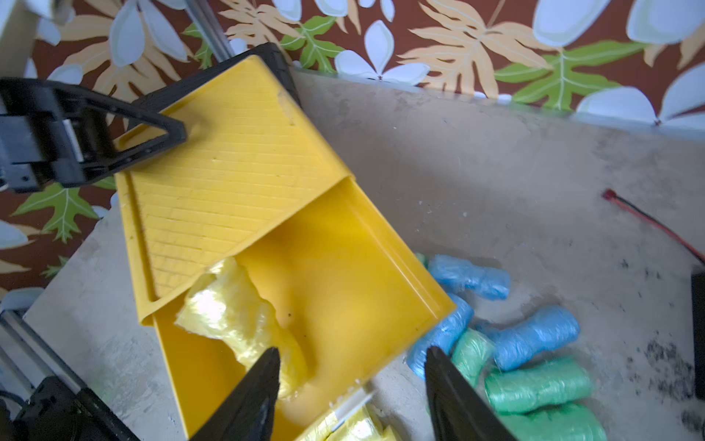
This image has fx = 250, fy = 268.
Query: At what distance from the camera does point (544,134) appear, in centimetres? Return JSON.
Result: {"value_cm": 43.0}
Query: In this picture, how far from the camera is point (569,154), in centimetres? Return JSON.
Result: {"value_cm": 40.7}
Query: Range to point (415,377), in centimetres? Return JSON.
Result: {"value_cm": 32.2}
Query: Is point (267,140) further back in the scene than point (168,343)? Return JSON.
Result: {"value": true}
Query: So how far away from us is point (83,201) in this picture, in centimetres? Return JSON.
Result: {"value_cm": 53.2}
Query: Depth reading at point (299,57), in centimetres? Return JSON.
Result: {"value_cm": 63.5}
